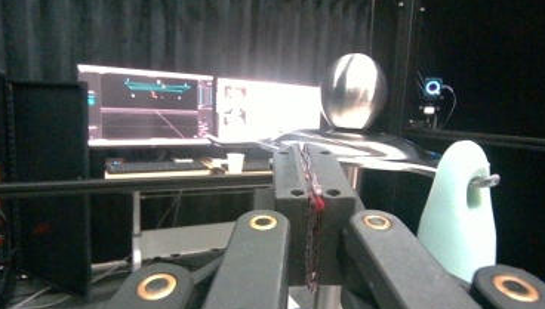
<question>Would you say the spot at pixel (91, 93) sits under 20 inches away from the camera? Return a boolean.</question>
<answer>False</answer>
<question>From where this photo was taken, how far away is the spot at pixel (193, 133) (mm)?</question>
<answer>Maybe 1581 millimetres.</answer>
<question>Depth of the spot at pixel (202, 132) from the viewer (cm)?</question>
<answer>It's roughly 160.0 centimetres from the lens.</answer>
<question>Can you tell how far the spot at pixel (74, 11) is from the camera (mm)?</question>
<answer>Approximately 1644 millimetres.</answer>
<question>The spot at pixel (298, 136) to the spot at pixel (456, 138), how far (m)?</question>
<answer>~1.276 metres</answer>
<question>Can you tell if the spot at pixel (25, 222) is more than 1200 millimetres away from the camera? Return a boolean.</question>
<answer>True</answer>
